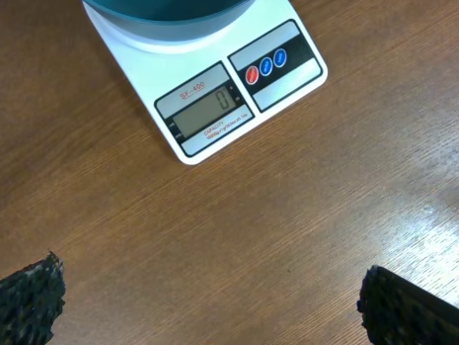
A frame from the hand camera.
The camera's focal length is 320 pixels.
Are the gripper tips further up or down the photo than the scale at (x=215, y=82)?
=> down
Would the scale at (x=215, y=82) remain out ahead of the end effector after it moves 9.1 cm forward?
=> yes
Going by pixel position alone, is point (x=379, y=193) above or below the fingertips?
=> above
